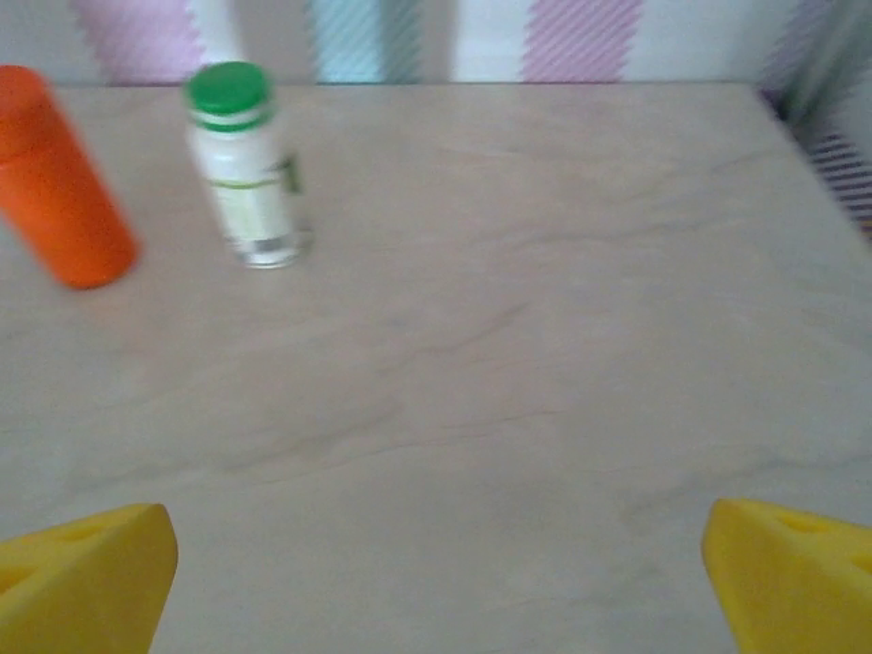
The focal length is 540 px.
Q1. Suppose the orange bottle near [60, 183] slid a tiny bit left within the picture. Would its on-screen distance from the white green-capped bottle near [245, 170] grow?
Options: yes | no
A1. yes

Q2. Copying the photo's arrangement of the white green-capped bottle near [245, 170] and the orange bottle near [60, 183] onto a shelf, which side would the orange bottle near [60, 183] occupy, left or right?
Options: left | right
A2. left

